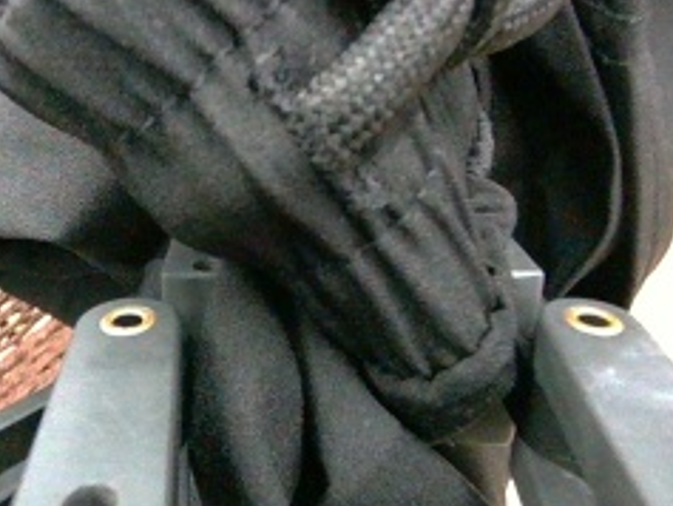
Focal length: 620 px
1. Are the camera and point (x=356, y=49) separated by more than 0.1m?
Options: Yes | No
No
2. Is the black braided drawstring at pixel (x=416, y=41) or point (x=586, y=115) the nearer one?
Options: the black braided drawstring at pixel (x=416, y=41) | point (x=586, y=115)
the black braided drawstring at pixel (x=416, y=41)
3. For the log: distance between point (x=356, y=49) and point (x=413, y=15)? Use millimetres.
7mm
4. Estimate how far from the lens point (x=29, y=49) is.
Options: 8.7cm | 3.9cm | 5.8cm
5.8cm
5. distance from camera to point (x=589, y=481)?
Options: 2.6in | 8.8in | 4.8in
2.6in
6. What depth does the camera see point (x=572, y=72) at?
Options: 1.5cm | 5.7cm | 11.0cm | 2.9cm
11.0cm
